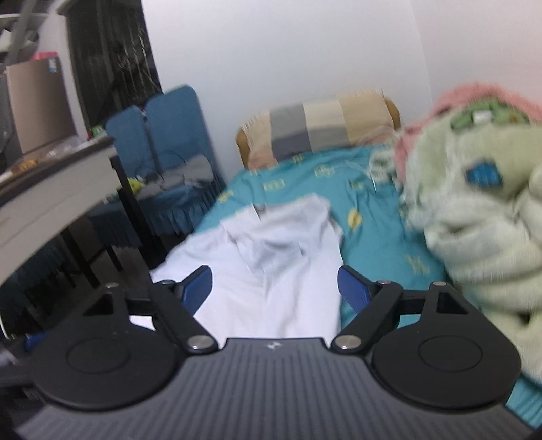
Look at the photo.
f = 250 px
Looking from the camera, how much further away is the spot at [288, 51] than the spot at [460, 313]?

around 106.5 cm

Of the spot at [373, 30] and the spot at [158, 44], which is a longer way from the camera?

the spot at [158, 44]

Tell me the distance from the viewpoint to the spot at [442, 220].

around 29.1 cm

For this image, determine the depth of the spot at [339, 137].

around 101.0 cm

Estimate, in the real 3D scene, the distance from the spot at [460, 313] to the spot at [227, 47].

around 147.3 cm

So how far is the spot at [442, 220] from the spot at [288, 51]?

around 119.9 cm

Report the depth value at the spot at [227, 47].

around 115.7 cm

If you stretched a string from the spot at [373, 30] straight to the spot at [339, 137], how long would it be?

around 67.9 cm

